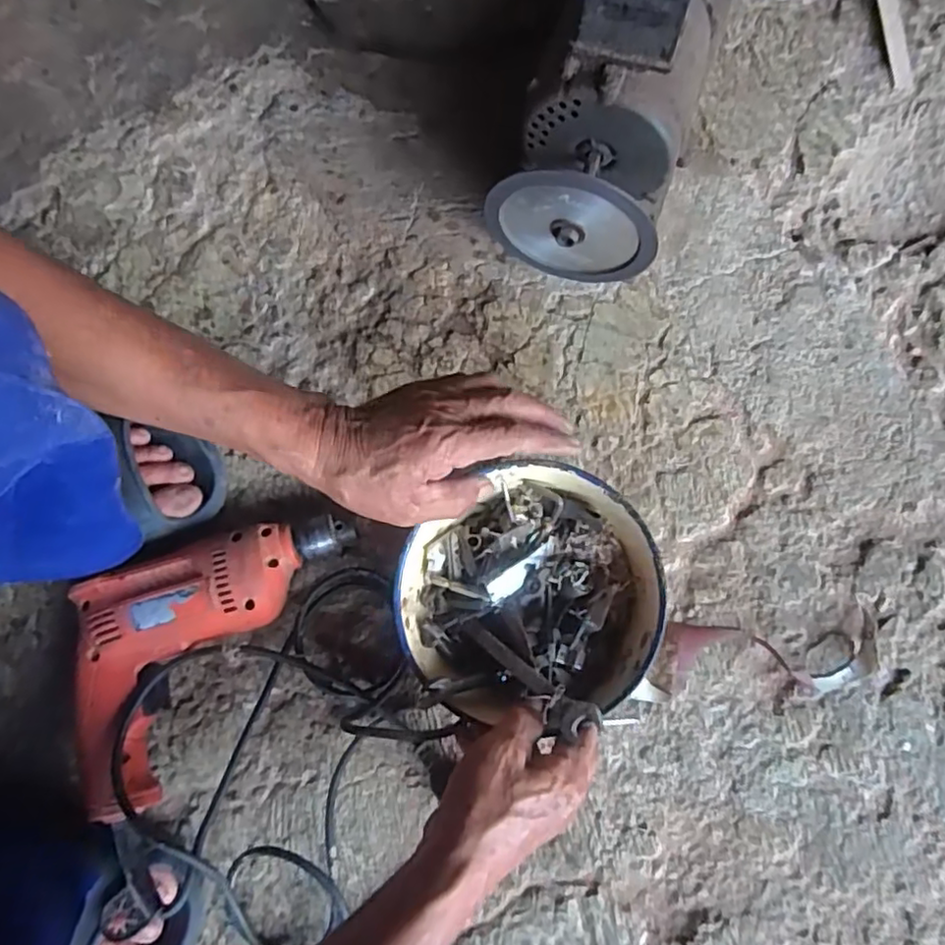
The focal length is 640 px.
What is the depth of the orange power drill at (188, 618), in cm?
48.5
